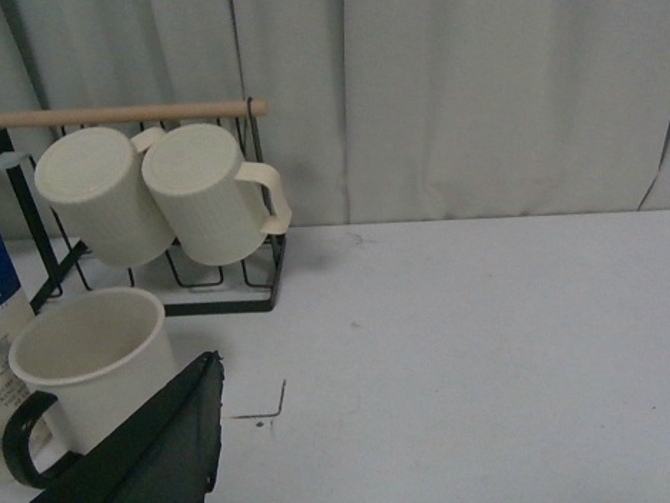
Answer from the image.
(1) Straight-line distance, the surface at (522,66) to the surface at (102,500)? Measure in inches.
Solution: 21.0 inches
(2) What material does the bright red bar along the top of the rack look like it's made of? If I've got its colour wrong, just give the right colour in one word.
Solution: Tan
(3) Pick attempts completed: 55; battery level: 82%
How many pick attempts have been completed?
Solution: 55 pick attempts
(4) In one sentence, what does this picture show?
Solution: A white tabletop holds a dark rack with two pale mugs hanging upside down, another pale mug in front of it, a dark gripper part at the bottom edge, and a light curtain behind.
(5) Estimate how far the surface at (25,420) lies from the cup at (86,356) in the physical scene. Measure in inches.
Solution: 3.6 inches
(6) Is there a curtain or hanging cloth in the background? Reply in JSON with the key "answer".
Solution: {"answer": "yes"}
